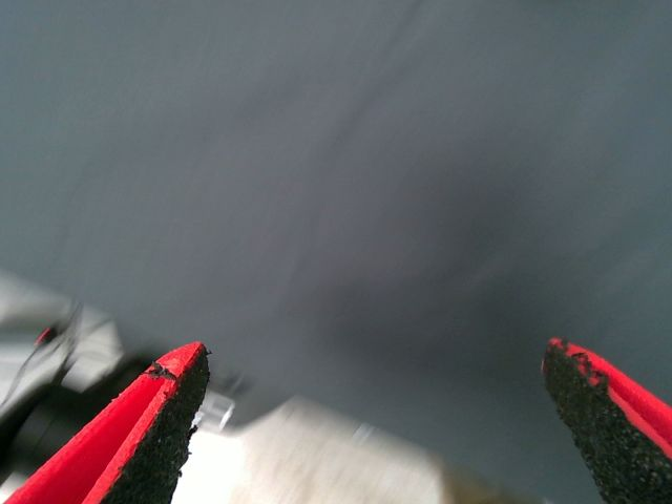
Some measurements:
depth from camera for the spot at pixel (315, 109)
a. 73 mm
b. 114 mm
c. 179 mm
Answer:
c
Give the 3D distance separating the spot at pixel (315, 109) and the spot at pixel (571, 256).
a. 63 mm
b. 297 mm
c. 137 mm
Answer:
c
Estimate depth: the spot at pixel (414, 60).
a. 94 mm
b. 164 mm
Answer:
b
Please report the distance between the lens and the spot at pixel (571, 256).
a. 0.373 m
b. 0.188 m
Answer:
b
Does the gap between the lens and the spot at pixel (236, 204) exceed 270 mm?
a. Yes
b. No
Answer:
b
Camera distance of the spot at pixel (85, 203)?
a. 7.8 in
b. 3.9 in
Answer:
a
